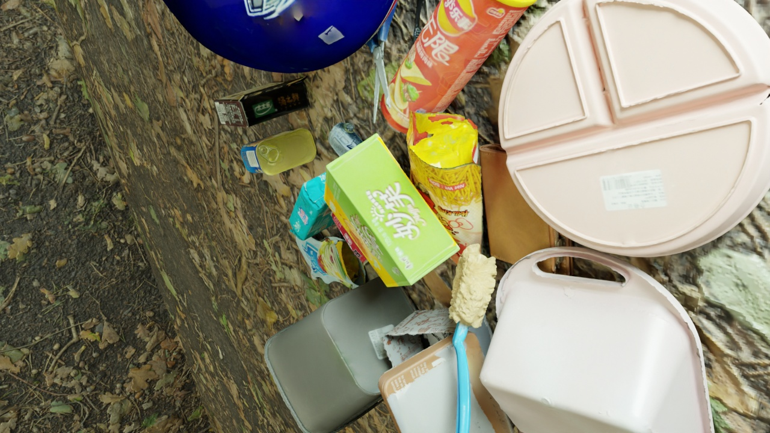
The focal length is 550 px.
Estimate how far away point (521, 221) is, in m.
0.56
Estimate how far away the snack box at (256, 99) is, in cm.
86.5
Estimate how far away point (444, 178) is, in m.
0.60
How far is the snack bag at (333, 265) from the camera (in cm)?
100.2
